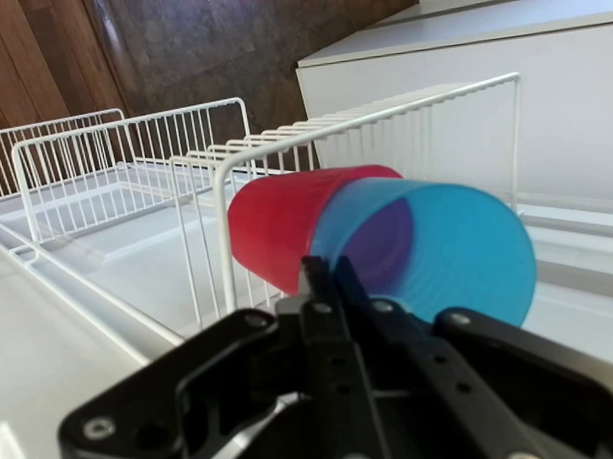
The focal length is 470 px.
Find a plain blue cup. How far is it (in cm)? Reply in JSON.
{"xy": [433, 241], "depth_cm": 19.9}
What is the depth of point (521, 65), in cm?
87.7
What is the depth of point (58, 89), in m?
0.948
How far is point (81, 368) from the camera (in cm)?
31.4
